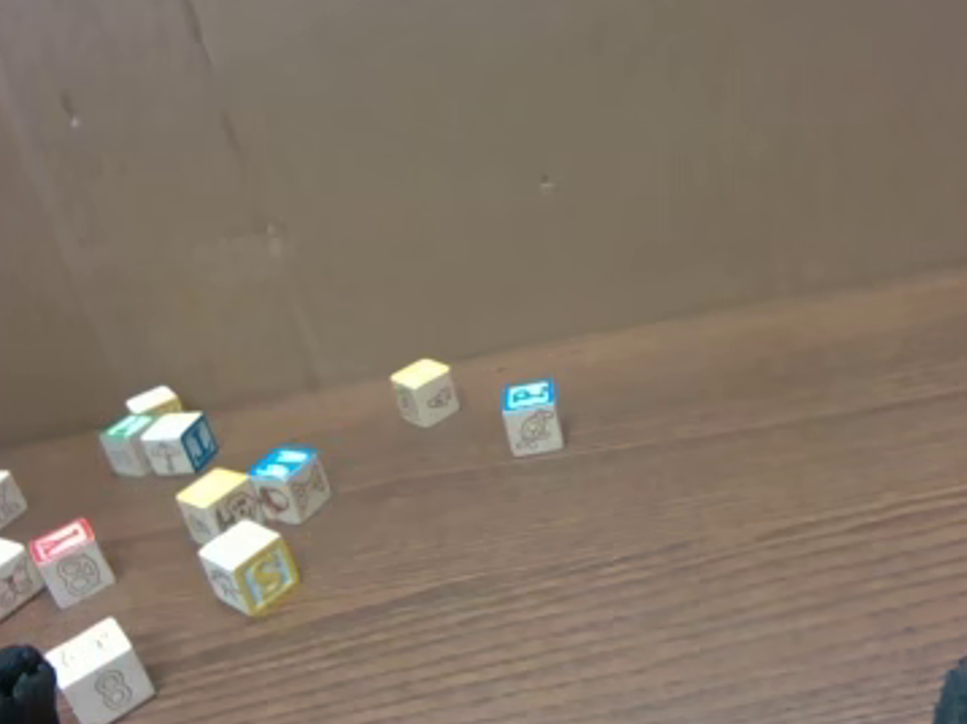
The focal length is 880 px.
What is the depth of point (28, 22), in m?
0.537
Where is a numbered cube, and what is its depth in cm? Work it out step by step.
Position in the image: (247, 565)
Edges: (227, 530), (272, 604)
Size in the image = √((272 − 227)² + (604 − 530)²) = 87 px
Actual size ≈ 4.2 cm
Depth = focal length × actual size ÷ size in the image = 880 × 4.2 ÷ 87 = 42.5 cm
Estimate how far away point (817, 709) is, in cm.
30.0
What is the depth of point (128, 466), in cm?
57.7
